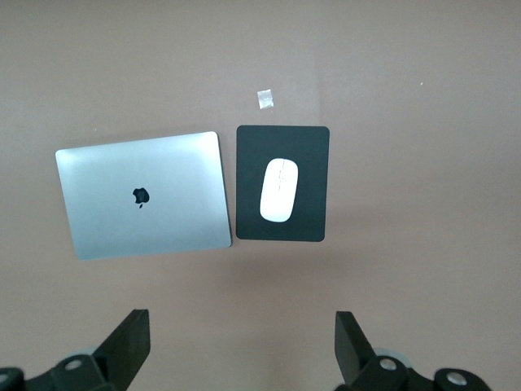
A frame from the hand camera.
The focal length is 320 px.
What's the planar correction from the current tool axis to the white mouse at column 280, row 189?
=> right 41 mm and up 44 mm
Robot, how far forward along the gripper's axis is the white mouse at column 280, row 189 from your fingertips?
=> around 407 mm
